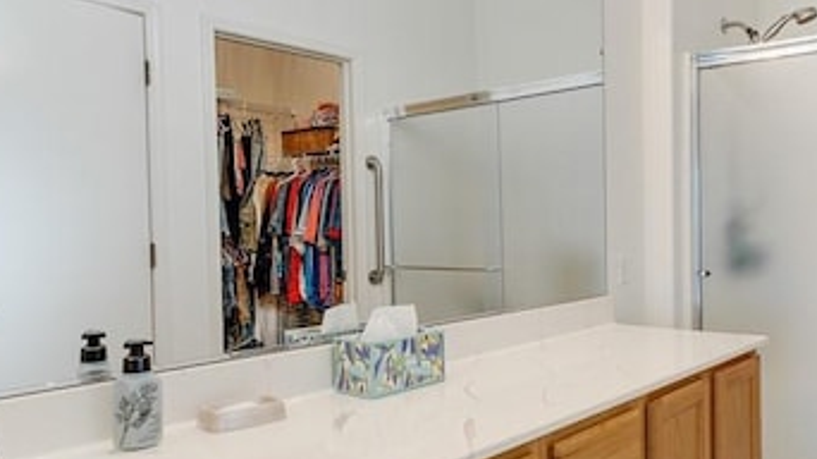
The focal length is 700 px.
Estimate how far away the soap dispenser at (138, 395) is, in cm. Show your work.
Edges: (139, 338), (139, 450)
True size: about 18.3 cm
Size in pixels = 450 - 338 = 112 px
Distance from the camera = focal length * true size / size in pixels = 700 * 18.3 / 112 = 114.4 cm
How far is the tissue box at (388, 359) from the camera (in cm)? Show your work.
Edges: (331, 368), (445, 357)
True size: about 24.9 cm
Size in pixels = sqrt((445 - 331)^2 + (368 - 357)^2) = 115 px
Distance from the camera = focal length * true size / size in pixels = 700 * 24.9 / 115 = 151.6 cm
